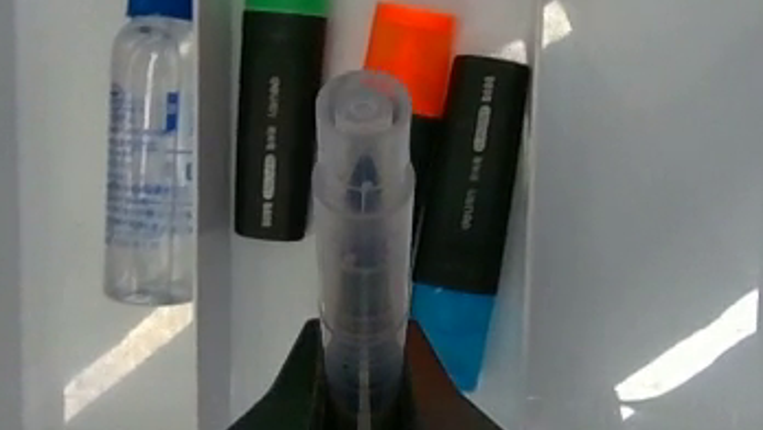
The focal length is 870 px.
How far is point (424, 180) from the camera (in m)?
0.28
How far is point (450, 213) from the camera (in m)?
0.27
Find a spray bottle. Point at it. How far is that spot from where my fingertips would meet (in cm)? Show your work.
Where the fingertips would meet: pixel (368, 323), depth: about 14.9 cm
Spray bottle: pixel (154, 119), depth: about 27.3 cm
Ahead = object depth - fingertip depth = 27.3 - 14.9 = 12.4 cm
Right of the fingertips: about -6.9 cm
Down from the fingertips: about -5.0 cm
Total distance = sqrt(ahead^2 + right^2 + down^2) = sqrt(12.4^2 + (-6.9)^2 + (-5.0)^2) = 15.0 cm
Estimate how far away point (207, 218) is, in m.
0.28
